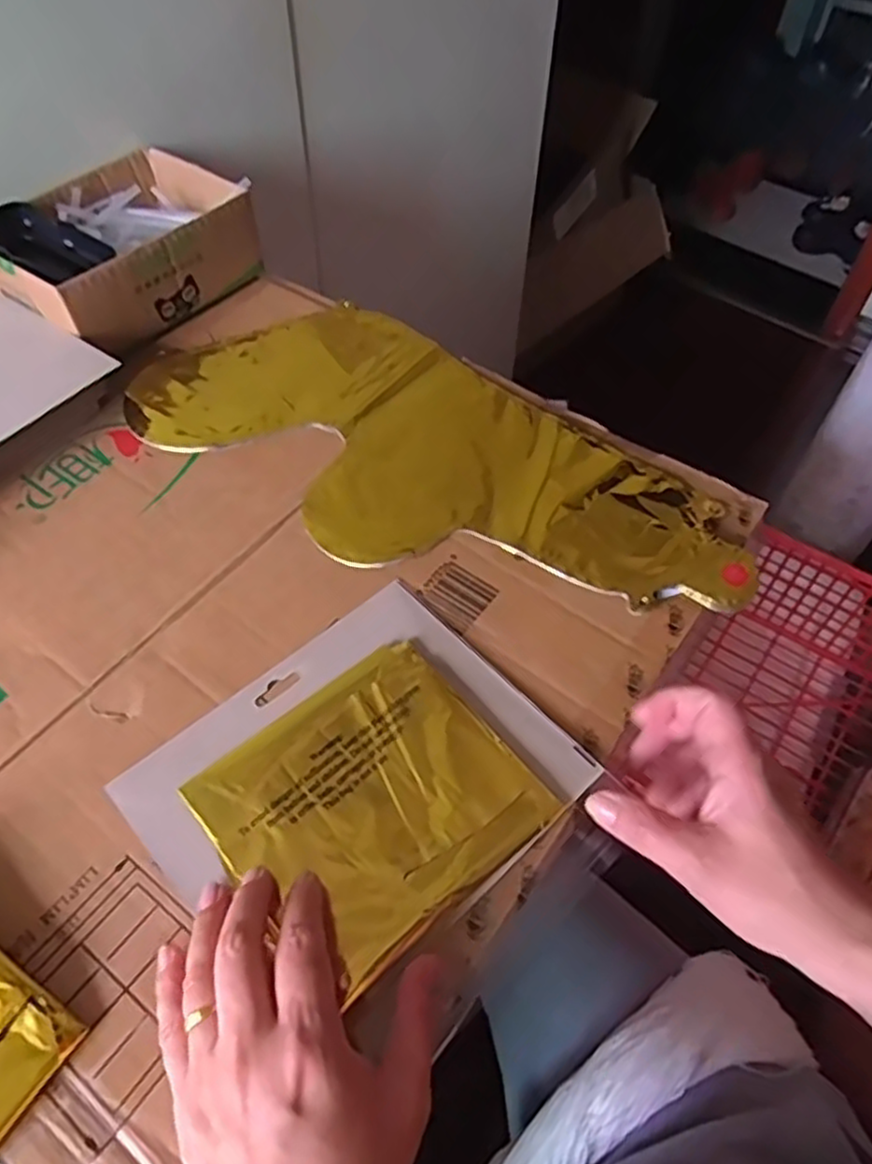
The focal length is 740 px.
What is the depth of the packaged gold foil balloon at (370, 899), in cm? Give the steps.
Edges: (187, 906), (488, 666)
True size ≈ 19.8 cm
Size in pixels = sqrt((488 - 187)^2 + (906 - 666)^2) = 385 px
Depth = focal length * true size / size in pixels = 740 * 19.8 / 385 = 38.1 cm
